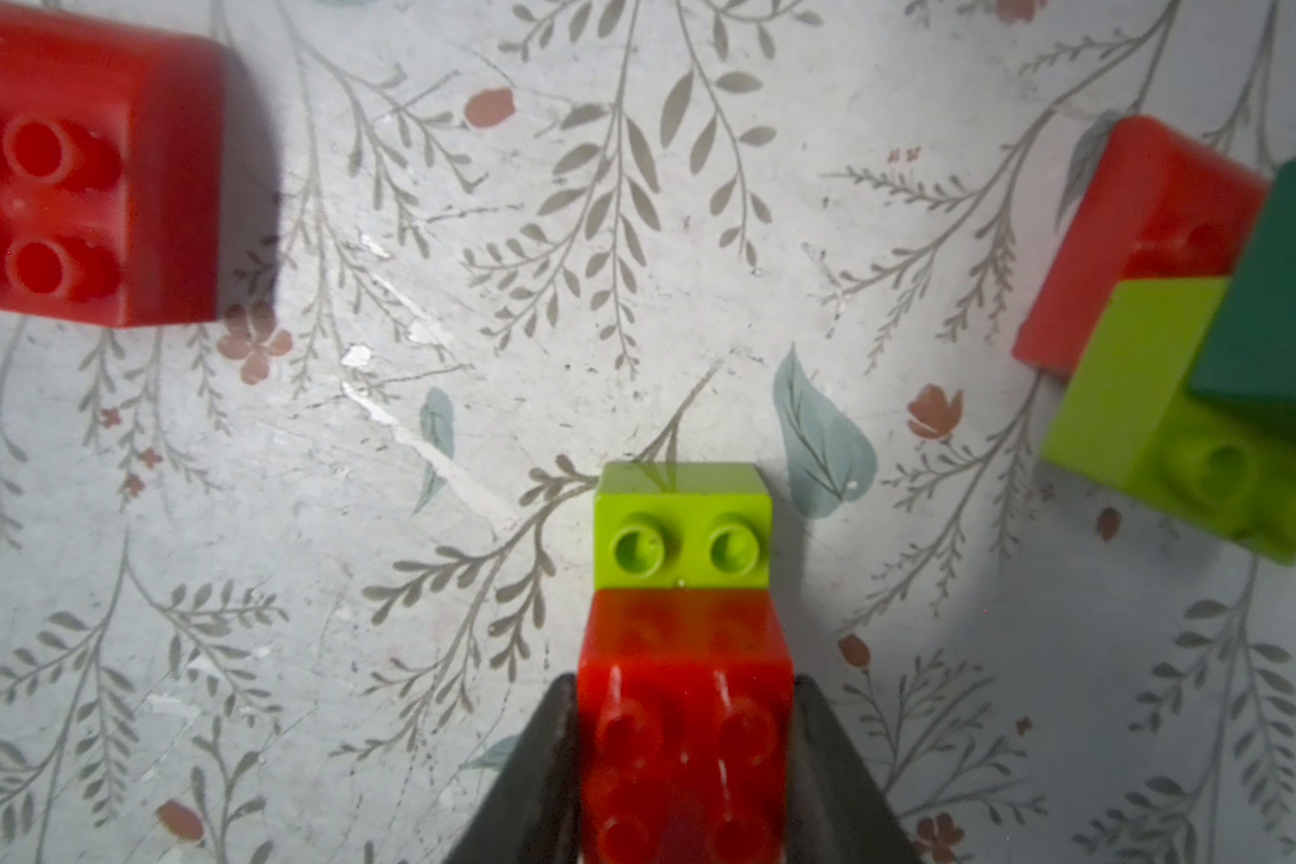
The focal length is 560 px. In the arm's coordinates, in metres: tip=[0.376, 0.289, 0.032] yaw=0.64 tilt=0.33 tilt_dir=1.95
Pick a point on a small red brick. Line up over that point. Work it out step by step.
Small red brick: at (684, 764)
Where the gripper would land: (692, 709)
Offset right in the image ≈ -0.002 m
Offset up in the image ≈ -0.001 m
Image right, in the arm's axes = (cos(yaw), sin(yaw)) = (cos(0.64), sin(0.64)) = (0.802, 0.597)
Image up, in the arm's axes = (-sin(yaw), cos(yaw)) = (-0.597, 0.802)
Move = offset right × image right + offset up × image up = -0.002 × (0.802, 0.597) + (-0.001) × (-0.597, 0.802) = (-0.001, -0.002) m
New position = tip + move = (0.376, 0.289) + (-0.001, -0.002) = (0.375, 0.287) m
Length of the move = √((-0.001)² + (-0.002)²) = 0.002 m
Lined up before the move (within 0.02 m)? 0.002 < 0.02, so yes
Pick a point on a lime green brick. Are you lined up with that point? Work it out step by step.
Lime green brick: at (684, 527)
Where the gripper would land: (692, 709)
Offset right in the image ≈ -0.002 m
Offset up in the image ≈ 0.026 m
Image right, in the arm's axes = (cos(yaw), sin(yaw)) = (cos(0.64), sin(0.64)) = (0.802, 0.597)
Image up, in the arm's axes = (-sin(yaw), cos(yaw)) = (-0.597, 0.802)
Move = offset right × image right + offset up × image up = -0.002 × (0.802, 0.597) + 0.026 × (-0.597, 0.802) = (-0.017, 0.020) m
New position = tip + move = (0.376, 0.289) + (-0.017, 0.020) = (0.359, 0.309) m
Length of the move = √((-0.017)² + 0.020²) = 0.026 m
Lined up (within 0.02 m)? 0.026 ≥ 0.02, so no
